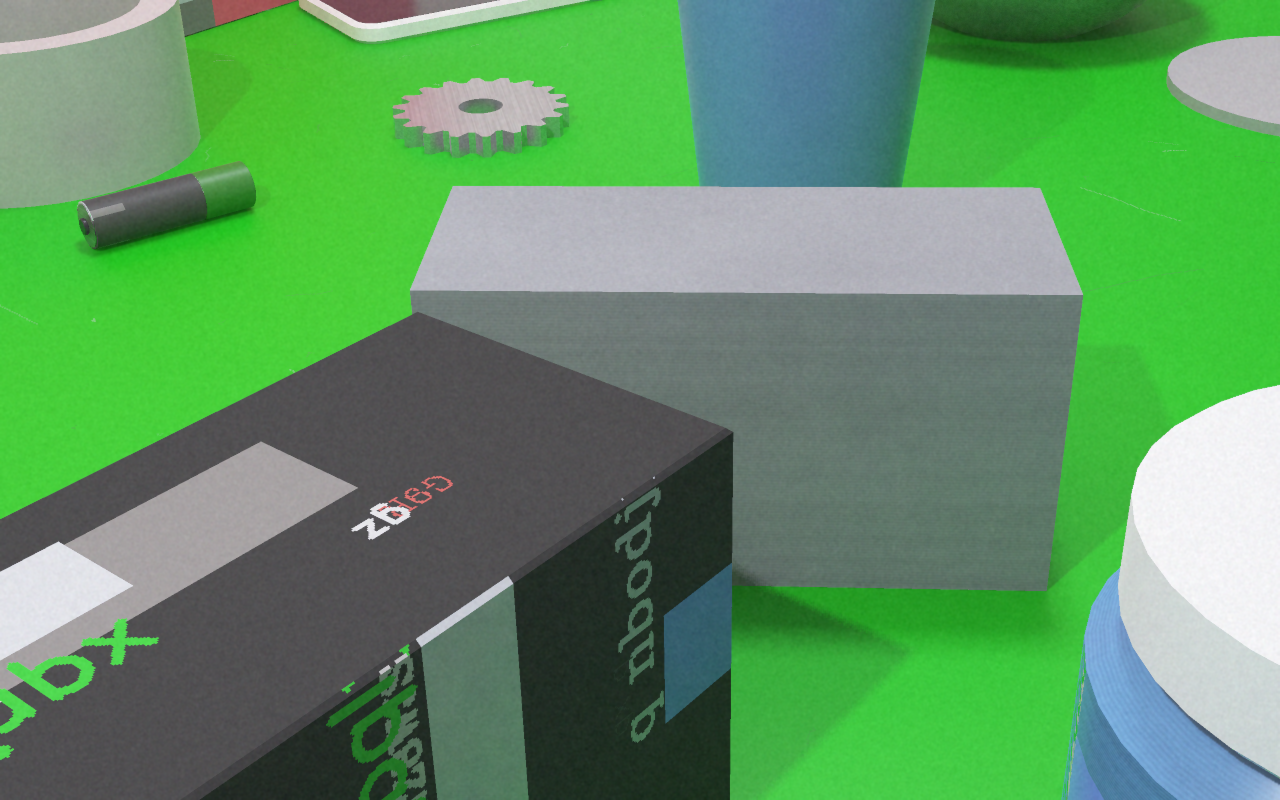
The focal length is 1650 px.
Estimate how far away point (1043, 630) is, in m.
0.313
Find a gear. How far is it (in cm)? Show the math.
Pixel: (481, 117)
Opposite edges: (393, 118), (568, 118)
Size in the image = 568 − 393 = 175 px
Actual size ≈ 5.8 cm
Depth = focal length × actual size ÷ size in the image = 1650 × 5.8 ÷ 175 = 54.7 cm
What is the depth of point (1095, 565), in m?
0.331
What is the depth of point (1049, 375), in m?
0.300
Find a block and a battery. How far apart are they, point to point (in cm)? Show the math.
Block: at (809, 354), depth ≈ 30.1 cm
Battery: at (166, 204), depth ≈ 48.0 cm
Difference across the image ≈ 17.6 cm
Depth difference = 48.0 − 30.1 = 17.9 cm
Total distance = √(difference across the image² + depth difference²) = √(17.6² + 17.9²) = 25.1 cm
